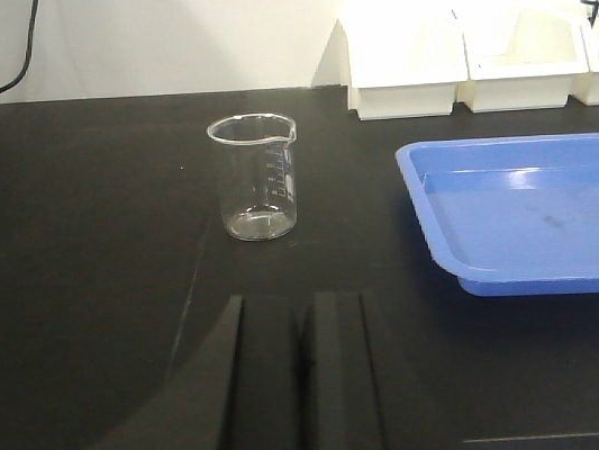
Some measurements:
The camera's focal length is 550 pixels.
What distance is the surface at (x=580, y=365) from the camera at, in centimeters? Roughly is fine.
35 cm
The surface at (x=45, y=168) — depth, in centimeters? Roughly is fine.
68 cm
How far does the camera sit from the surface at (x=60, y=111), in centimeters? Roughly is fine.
90 cm
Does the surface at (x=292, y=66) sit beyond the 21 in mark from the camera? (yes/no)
Yes
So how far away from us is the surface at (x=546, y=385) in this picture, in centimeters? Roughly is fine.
33 cm
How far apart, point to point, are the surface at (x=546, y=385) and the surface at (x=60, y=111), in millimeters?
829 mm
